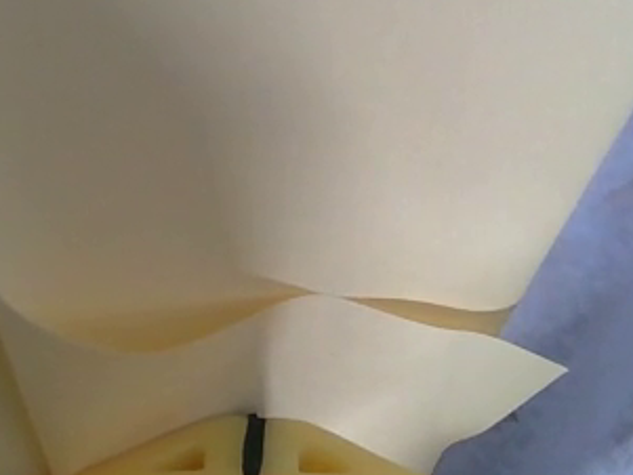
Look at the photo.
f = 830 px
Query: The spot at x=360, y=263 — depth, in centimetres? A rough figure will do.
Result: Somewhere near 9 cm.
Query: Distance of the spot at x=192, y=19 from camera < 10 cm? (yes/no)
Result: Yes
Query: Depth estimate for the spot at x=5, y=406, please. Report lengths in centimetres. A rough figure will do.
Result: It's 7 cm away.
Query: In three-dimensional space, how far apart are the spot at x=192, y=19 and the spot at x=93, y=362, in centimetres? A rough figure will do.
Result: It's about 3 cm.
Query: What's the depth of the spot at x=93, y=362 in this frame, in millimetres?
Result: Its depth is about 70 mm.
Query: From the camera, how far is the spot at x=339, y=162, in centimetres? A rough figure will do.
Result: Estimated at 8 cm.
